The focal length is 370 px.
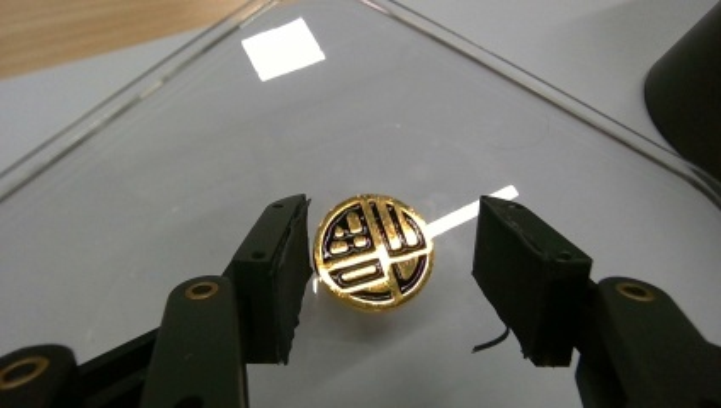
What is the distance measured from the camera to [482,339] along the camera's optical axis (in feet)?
0.42

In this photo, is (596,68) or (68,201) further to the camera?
(596,68)

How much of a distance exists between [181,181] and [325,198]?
0.06 m

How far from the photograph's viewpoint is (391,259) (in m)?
0.10

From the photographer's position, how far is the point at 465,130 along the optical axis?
16.7 cm

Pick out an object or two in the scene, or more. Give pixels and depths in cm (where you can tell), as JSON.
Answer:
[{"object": "gold emblem", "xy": [374, 254], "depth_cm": 10.2}, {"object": "clear lid", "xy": [211, 153]}]

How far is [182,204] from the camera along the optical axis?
143mm

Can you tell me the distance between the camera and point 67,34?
17.7 cm

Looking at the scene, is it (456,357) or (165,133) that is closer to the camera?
(456,357)

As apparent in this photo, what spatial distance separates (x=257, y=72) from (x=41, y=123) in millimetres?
93

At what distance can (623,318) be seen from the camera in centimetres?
5.9

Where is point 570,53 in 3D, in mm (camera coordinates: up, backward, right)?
(80, -194, 111)

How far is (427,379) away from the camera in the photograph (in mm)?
122

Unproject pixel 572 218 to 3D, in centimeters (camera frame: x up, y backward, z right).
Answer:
(-0.6, -15.1, 8.7)

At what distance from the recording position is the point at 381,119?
0.17m

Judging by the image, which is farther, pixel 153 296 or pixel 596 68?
pixel 596 68

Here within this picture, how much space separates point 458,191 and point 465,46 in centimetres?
8.6

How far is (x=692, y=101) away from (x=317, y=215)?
168mm
